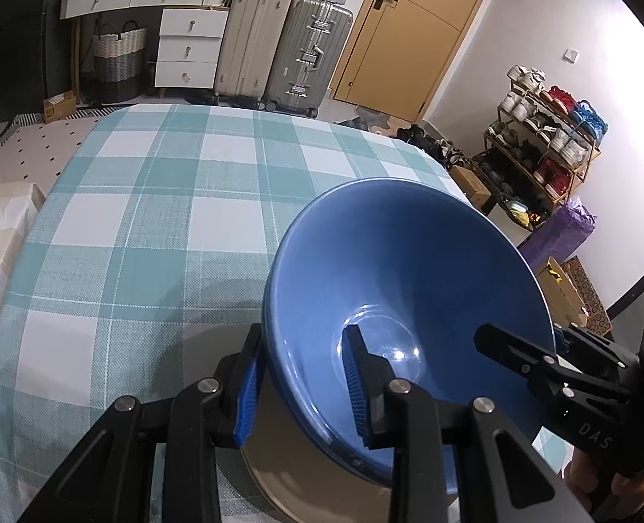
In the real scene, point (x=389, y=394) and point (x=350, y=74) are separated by 2.623 metres, point to point.
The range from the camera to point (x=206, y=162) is 0.346 metres.
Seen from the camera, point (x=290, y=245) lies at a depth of 0.126 metres.
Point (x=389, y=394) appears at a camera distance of 0.074 metres.
